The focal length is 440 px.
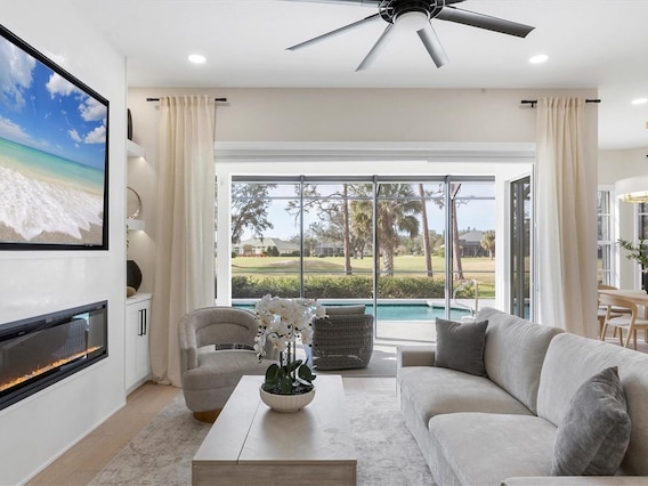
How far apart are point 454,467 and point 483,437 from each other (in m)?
0.21

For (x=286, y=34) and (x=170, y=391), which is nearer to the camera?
(x=286, y=34)

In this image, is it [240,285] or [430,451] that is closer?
[430,451]

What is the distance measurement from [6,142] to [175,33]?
171 centimetres

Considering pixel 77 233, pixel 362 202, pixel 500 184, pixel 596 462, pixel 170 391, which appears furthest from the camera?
pixel 362 202

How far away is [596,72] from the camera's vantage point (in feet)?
14.2

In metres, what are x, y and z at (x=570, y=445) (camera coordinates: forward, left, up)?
(1.56, -0.86, -0.71)

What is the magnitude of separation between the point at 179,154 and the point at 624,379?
4131 mm

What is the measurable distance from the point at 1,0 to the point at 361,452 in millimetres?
3353

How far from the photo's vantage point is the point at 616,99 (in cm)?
509

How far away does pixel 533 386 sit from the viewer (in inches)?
98.8

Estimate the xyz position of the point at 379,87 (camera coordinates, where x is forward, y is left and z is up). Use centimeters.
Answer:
(468, -58, 164)

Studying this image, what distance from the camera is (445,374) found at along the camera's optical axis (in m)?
3.05

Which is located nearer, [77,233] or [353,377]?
[77,233]

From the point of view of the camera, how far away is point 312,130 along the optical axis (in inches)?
186

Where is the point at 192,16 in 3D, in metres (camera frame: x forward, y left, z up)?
(3.27, 0.97, 1.67)

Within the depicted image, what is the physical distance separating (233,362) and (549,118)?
400 centimetres

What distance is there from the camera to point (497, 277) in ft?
21.0

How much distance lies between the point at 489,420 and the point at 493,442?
0.87 feet

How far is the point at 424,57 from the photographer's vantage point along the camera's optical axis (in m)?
3.95

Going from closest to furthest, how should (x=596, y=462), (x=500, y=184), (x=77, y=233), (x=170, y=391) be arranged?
(x=596, y=462)
(x=77, y=233)
(x=170, y=391)
(x=500, y=184)

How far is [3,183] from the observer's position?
2.33 meters

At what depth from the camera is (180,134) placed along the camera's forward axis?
457 cm
